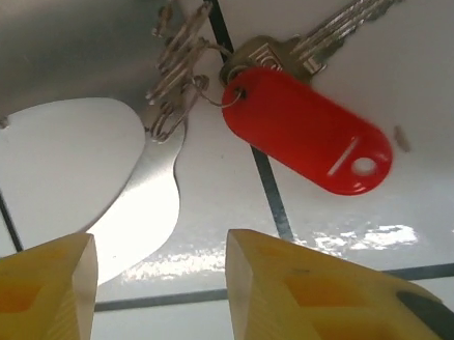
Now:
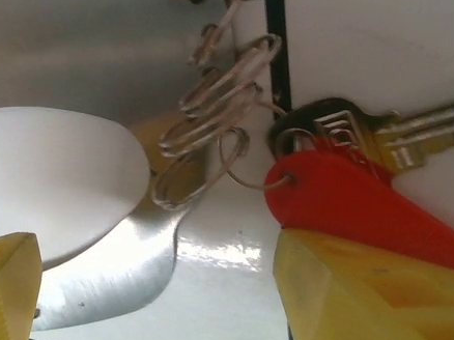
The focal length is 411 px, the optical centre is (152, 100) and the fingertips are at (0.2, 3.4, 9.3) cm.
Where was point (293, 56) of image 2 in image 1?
[225, 14]
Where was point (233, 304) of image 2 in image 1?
[231, 216]
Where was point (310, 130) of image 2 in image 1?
[247, 64]
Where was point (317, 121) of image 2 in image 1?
[250, 57]
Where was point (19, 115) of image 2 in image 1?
[31, 115]
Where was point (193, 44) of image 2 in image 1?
[153, 23]
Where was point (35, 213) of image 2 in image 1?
[61, 193]
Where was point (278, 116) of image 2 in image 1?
[224, 57]
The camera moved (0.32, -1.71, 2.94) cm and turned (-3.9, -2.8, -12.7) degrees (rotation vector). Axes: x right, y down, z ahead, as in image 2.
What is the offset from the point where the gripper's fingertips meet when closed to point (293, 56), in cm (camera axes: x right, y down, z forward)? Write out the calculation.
In image 1: (225, 14)
Lens distortion: small
With the camera's turn undone = (225, 14) rotated by (3.9, 2.8, 12.7) degrees = (268, 4)
Parallax in y = 4 - 56 = -52 px
Pixels from centre = 4 - 100 = -96 px
Depth = (focal length × move down - pixels from centre × move ahead) / parallax = (411 × (-1.71) - (-96) × 2.94) / (-52) = (-702.81 - (-282.24)) / (-52) = -420.57 / (-52) = 8.1 cm
Right of the camera = (x - centre x) × depth / focal length = (293 - 152) × 8.1 / 411 = 2.8 cm
Down from the camera = (y - centre y) × depth / focal length = (56 - 100) × 8.1 / 411 = -0.9 cm
From the fingertips = (right, down, depth) - fingertips = (2.8, -0.9, 8.1) - (0.2, 3.4, 9.3) = (2.6, -4.3, -1.2) cm
Between the fingers? no
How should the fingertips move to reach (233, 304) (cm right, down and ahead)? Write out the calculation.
In image 1: (231, 216)
Lens distortion: small
With the camera's turn undone = (231, 216) rotated by (3.9, 2.8, 12.7) degrees = (226, 204)
Parallax in y = 204 - 304 = -100 px
Pixels from centre = 204 - 100 = 104 px
Depth = (focal length × move down - pixels from centre × move ahead) / parallax = (411 × (-1.71) - 104 × 2.94) / (-100) = (-702.81 - 305.76) / (-100) = -1008.57 / (-100) = 10.1 cm
Right of the camera = (x - centre x) × depth / focal length = (233 - 152) × 10.1 / 411 = 2.0 cm
Down from the camera = (y - centre y) × depth / focal length = (304 - 100) × 10.1 / 411 = 5.0 cm
From the fingertips = (right, down, depth) - fingertips = (2.0, 5.0, 10.1) - (0.2, 3.4, 9.3) = (1.8, 1.6, 0.8) cm
Between the fingers? no
